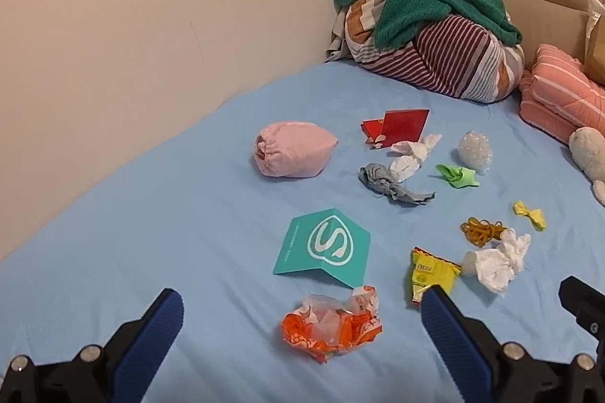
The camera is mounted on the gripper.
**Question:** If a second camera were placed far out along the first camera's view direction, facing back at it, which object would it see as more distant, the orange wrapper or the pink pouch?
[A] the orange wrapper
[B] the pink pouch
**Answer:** A

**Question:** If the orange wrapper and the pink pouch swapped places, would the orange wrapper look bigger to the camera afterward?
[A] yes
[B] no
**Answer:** B

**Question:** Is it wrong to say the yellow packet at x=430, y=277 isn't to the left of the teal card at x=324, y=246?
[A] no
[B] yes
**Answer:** A

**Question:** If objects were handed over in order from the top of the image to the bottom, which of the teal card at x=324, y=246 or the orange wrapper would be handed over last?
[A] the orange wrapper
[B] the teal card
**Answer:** A

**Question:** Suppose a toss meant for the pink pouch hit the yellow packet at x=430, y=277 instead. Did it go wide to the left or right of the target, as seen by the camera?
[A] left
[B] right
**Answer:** B

